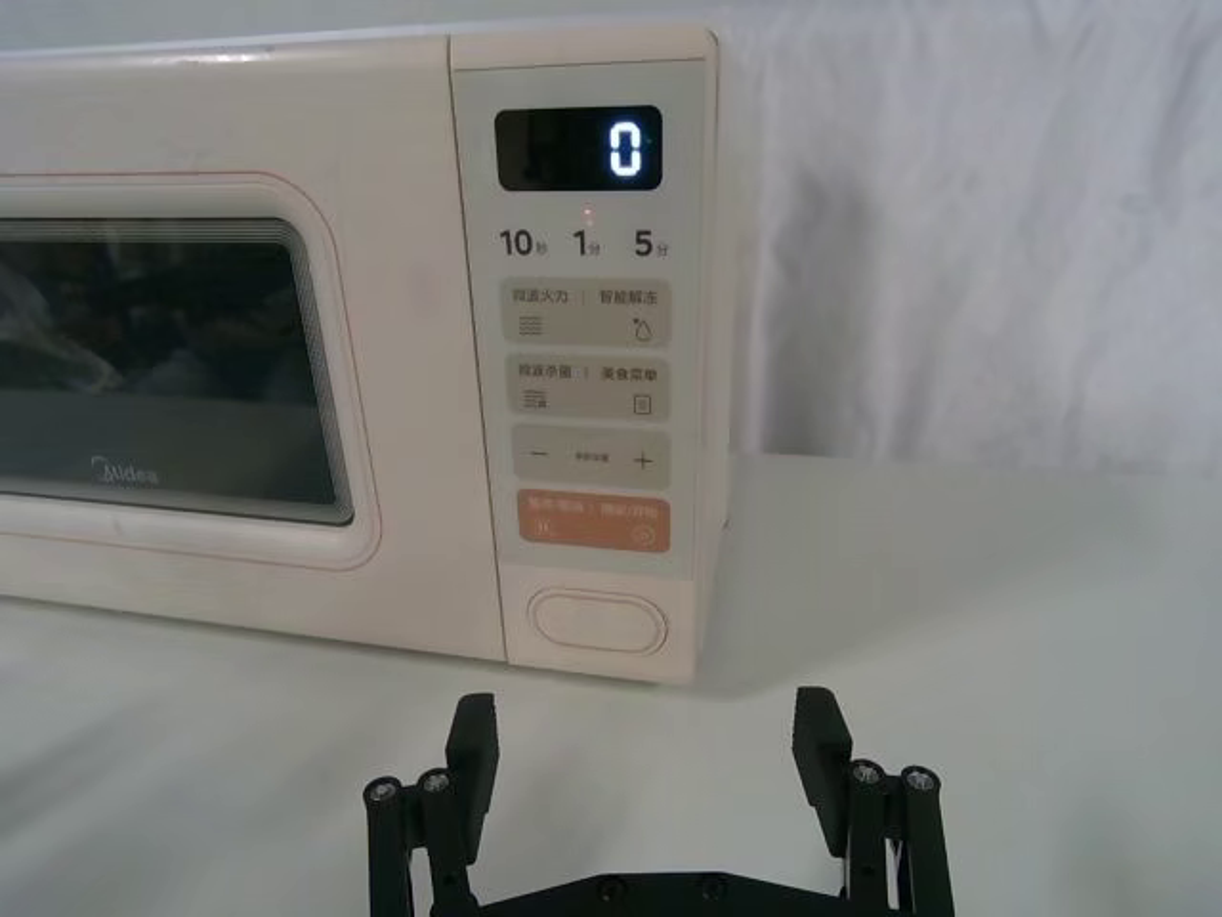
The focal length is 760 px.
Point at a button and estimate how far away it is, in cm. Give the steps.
Position in the image: (613, 621)
Edges: (527, 612), (666, 628)
Size in pixels = √((666 - 527)² + (628 - 612)²) = 140 px
Actual size ≈ 5.7 cm
Distance from the camera = focal length · actual size / size in pixels = 760 · 5.7 / 140 = 30.9 cm
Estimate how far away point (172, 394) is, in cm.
31.2
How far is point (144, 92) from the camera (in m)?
0.25
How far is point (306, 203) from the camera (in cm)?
25.9
